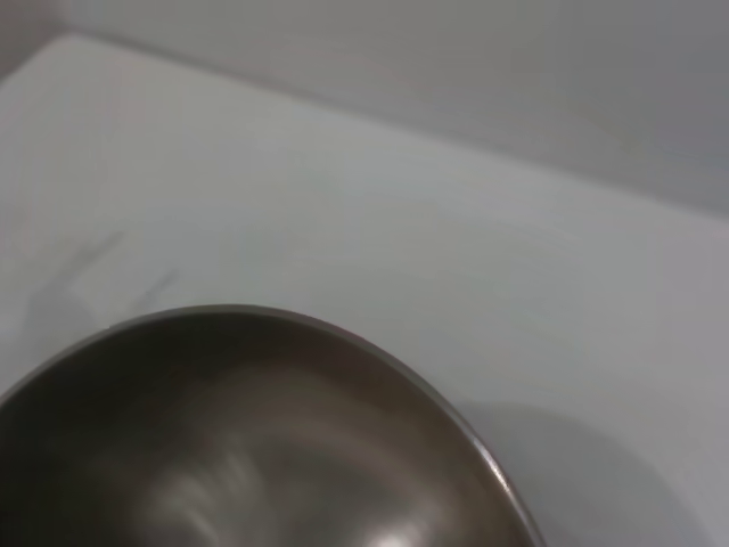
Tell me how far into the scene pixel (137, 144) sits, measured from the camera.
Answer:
Around 549 mm
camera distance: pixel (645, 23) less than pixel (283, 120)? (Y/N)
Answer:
Y
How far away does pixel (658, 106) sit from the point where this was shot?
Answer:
Around 377 mm
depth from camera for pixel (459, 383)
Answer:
Around 369 mm
